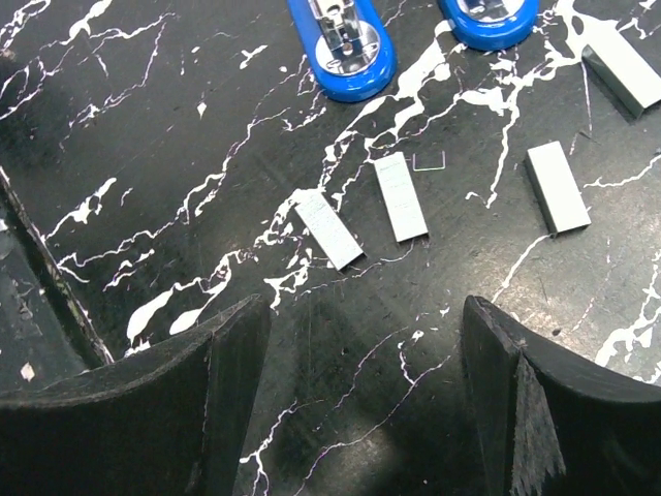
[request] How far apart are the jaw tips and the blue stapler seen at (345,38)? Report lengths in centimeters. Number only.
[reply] 10.8
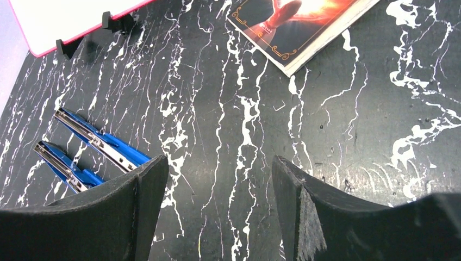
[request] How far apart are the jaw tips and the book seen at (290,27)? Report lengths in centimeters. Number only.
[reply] 20.7
